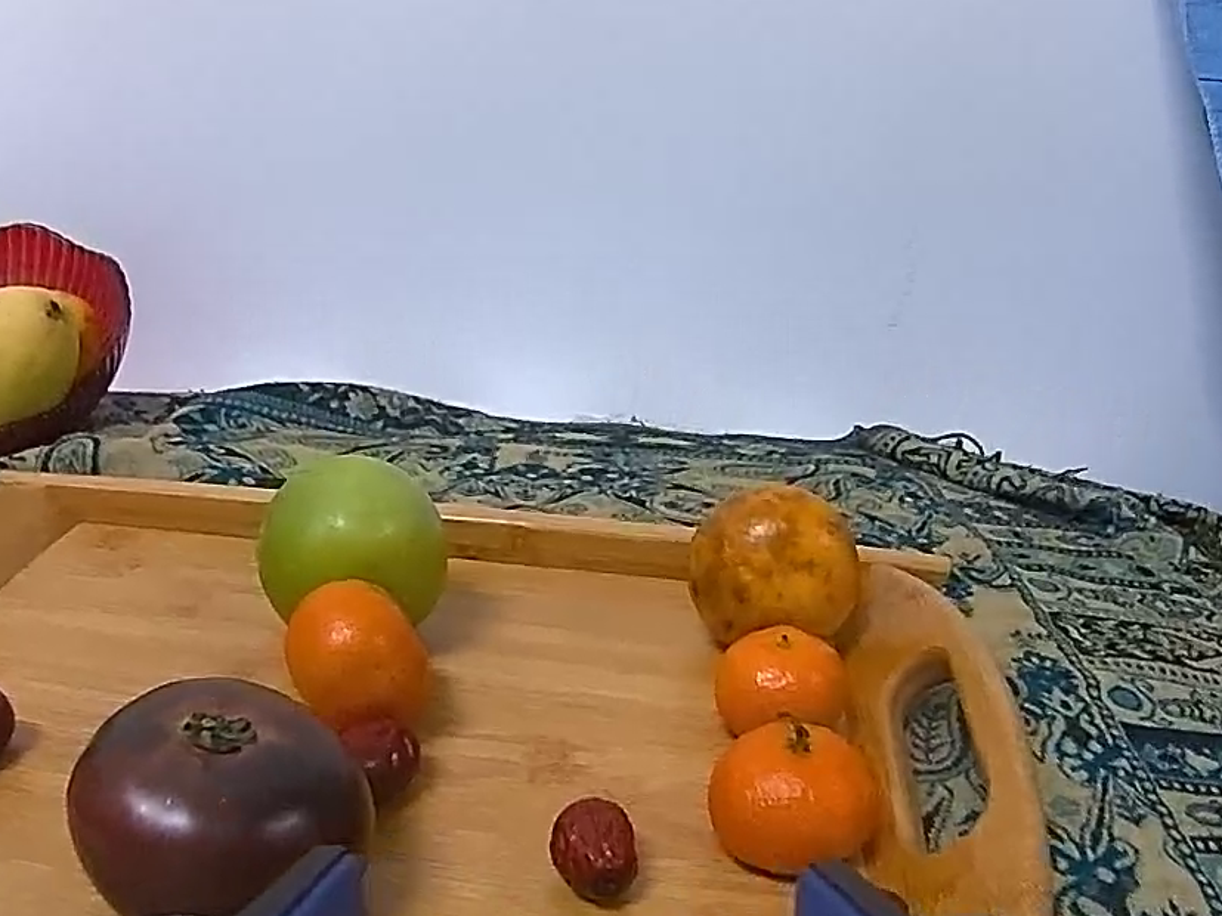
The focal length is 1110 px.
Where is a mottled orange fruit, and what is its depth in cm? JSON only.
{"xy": [772, 553], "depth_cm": 32.8}
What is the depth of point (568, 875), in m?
0.246
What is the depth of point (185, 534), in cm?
41.6
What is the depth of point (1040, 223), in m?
0.660
